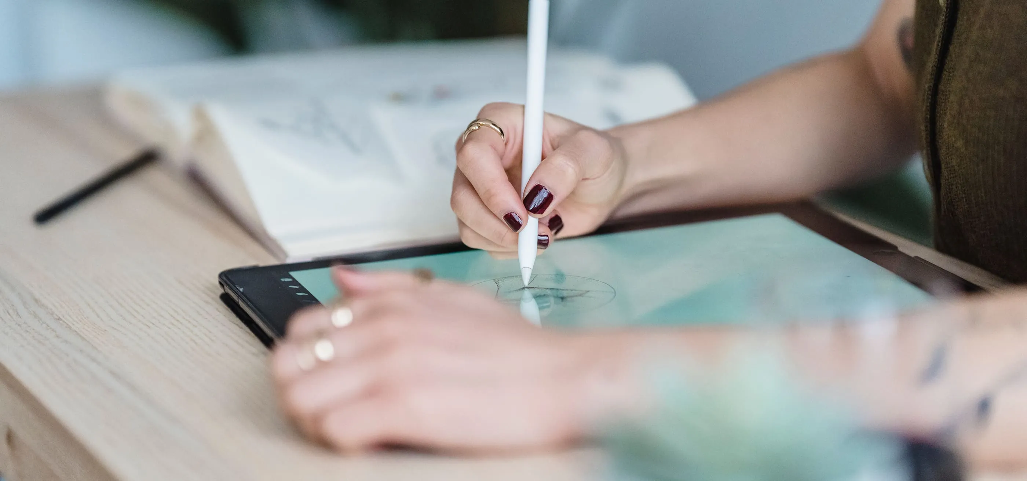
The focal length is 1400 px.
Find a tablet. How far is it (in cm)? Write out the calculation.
Position in the image: (646, 274)
Endpoints: (225, 285), (969, 285)
Size in the image = 969 - 225 = 744 px
Physical size: about 30.6 cm
Depth = focal length * physical size / size in the image = 1400 * 30.6 / 744 = 57.6 cm
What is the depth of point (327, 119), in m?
0.732
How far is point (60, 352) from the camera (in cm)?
52.1
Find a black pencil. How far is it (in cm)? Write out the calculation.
Position in the image: (97, 185)
Endpoints: (35, 220), (158, 151)
Size in the image = sqrt((158 - 35)^2 + (220 - 151)^2) = 141 px
Physical size: about 7.1 cm
Depth = focal length * physical size / size in the image = 1400 * 7.1 / 141 = 70.5 cm
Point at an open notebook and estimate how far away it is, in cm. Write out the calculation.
Position in the image: (361, 131)
Endpoints: (122, 122), (689, 94)
Size in the image = sqrt((689 - 122)^2 + (122 - 94)^2) = 568 px
Physical size: about 29.5 cm
Depth = focal length * physical size / size in the image = 1400 * 29.5 / 568 = 72.7 cm
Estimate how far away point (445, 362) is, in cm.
45.5
